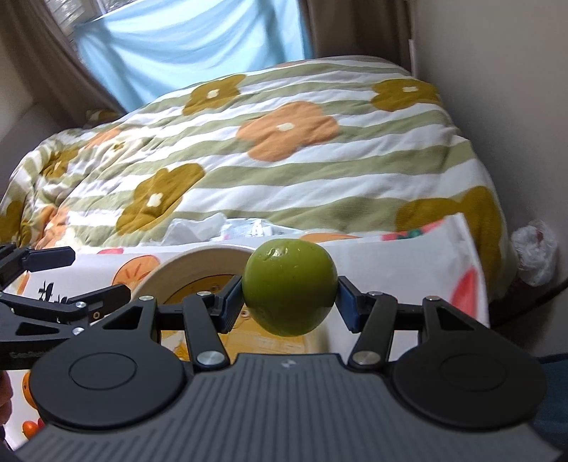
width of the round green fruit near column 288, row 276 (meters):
0.04
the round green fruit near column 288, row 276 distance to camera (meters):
0.11
